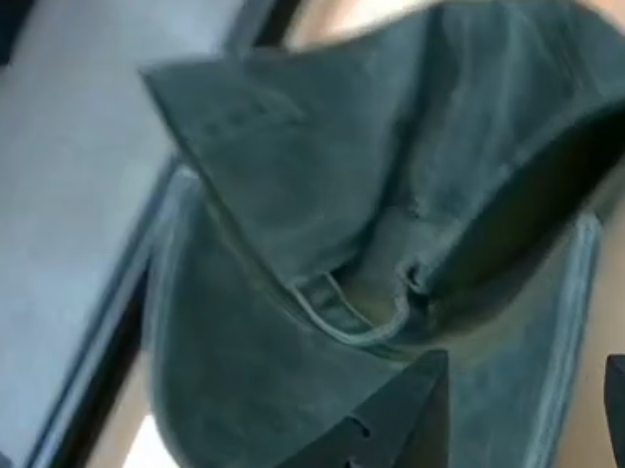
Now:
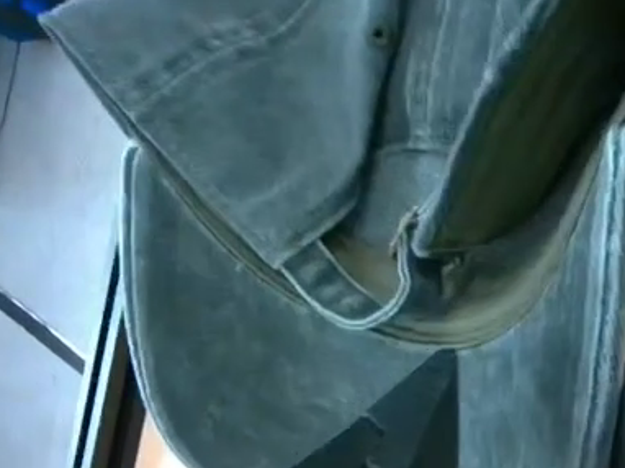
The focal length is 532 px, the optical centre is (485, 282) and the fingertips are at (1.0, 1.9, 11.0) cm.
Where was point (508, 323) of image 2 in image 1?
[487, 342]
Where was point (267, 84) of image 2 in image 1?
[306, 147]
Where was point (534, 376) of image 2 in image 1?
[509, 382]
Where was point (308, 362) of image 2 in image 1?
[302, 373]
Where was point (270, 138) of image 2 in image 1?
[305, 188]
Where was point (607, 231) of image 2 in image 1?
[578, 277]
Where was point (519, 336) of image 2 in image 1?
[497, 352]
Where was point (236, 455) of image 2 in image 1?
[220, 451]
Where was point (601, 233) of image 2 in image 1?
[573, 278]
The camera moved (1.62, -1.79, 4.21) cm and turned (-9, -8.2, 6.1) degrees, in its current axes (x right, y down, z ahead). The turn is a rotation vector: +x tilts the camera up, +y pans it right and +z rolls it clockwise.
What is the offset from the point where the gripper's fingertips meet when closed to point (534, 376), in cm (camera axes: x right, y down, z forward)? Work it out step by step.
In image 1: (509, 382)
Lens distortion: small
Without the rotation = (509, 382) rotated by (9, 8.2, -6.1) degrees = (591, 291)
Parallax in y = 291 - 376 = -85 px
Pixels from centre = 291 - 282 = 9 px
Depth = (focal length * move down - pixels from centre * move ahead) / parallax = (532 * (-1.79) - 9 * 4.21) / (-85) = (-952.28 - 37.89) / (-85) = -990.17 / (-85) = 11.6 cm
Right of the camera = (x - centre x) * depth / focal length = (534 - 485) * 11.6 / 532 = 1.1 cm
Down from the camera = (y - centre y) * depth / focal length = (376 - 282) * 11.6 / 532 = 2.0 cm
Offset = (right, down, depth) - fingertips = (1.1, 2.0, 11.6) - (1.0, 1.9, 11.0) = (0.1, 0.1, 0.6) cm
If I closed now, would that point be between the fingertips? maybe
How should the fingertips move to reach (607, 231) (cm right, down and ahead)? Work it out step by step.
In image 1: (578, 277)
Lens distortion: small
Without the rotation = (578, 277) rotated by (9, 8.2, -6.1) degrees = (655, 176)
Parallax in y = 176 - 231 = -55 px
Pixels from centre = 176 - 282 = -106 px
Depth = (focal length * move down - pixels from centre * move ahead) / parallax = (532 * (-1.79) - (-106) * 4.21) / (-55) = (-952.28 - (-446.26)) / (-55) = -506.02 / (-55) = 9.2 cm
Right of the camera = (x - centre x) * depth / focal length = (607 - 485) * 9.2 / 532 = 2.1 cm
Down from the camera = (y - centre y) * depth / focal length = (231 - 282) * 9.2 / 532 = -0.9 cm
Offset = (right, down, depth) - fingertips = (2.1, -0.9, 9.2) - (1.0, 1.9, 11.0) = (1.1, -2.8, -1.8) cm
If I closed now, would that point be between the fingertips? no
